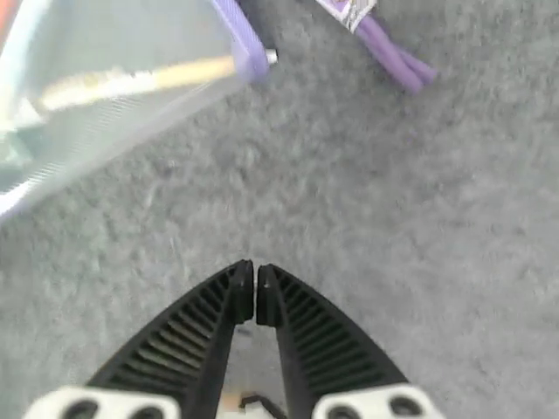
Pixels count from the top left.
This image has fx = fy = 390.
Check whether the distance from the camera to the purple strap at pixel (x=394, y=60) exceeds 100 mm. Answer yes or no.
yes
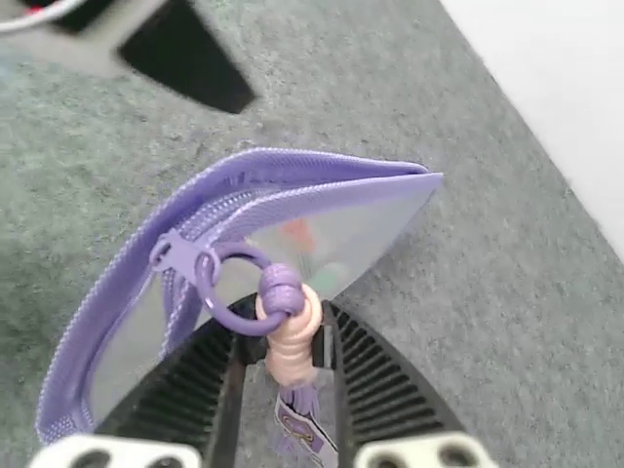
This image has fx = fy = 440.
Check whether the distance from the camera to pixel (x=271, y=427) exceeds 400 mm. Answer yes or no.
no
